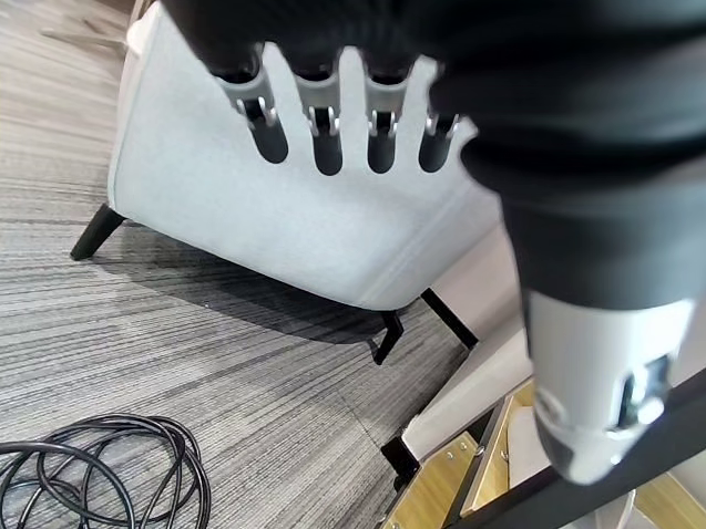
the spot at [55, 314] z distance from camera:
488 mm.
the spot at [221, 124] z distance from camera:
427 mm.
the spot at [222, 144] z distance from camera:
440 mm.
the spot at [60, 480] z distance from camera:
351 mm.
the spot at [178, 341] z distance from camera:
552 mm.
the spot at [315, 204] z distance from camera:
495 mm.
